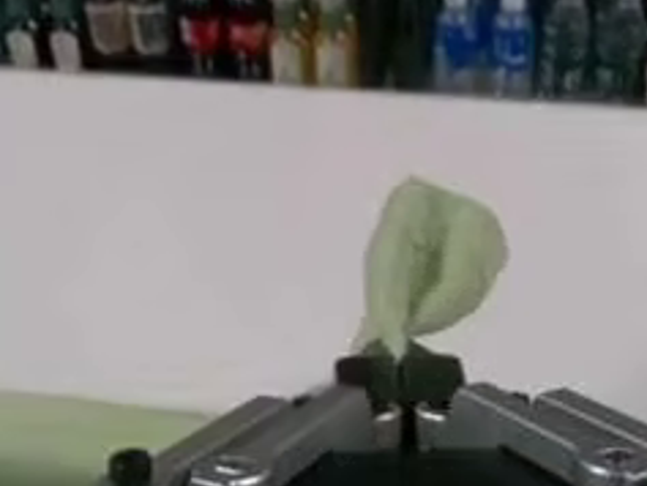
the point at 75,50 camera range: 1.427 metres
the point at 211,170 camera range: 0.509 metres
the point at 599,222 camera range: 0.451 metres
the point at 435,151 camera range: 0.509 metres
the point at 203,4 camera range: 1.343 metres
the point at 421,146 camera range: 0.512 metres
